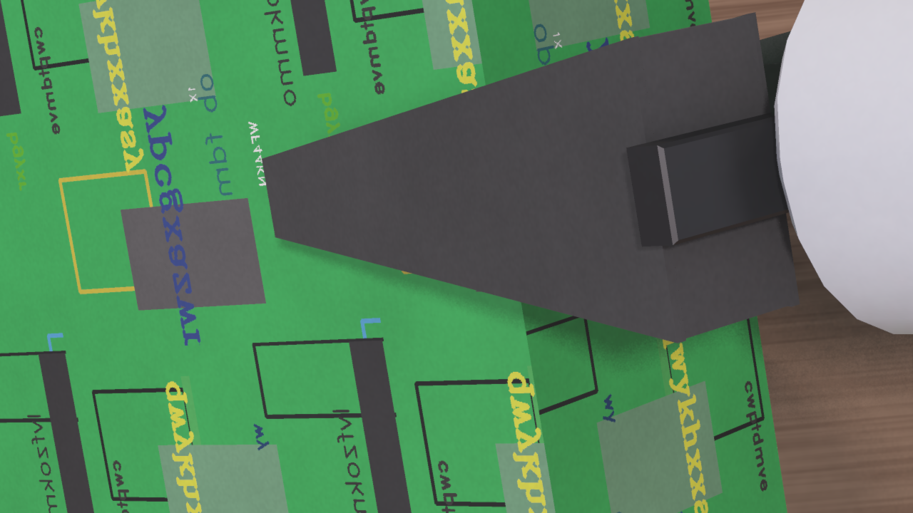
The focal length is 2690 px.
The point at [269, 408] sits 17.3 inches from the camera.
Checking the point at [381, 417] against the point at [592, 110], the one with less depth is the point at [592, 110].
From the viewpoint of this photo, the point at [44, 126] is 18.2 inches away.
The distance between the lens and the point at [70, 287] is 18.3 inches.
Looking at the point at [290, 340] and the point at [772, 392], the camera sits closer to the point at [290, 340].
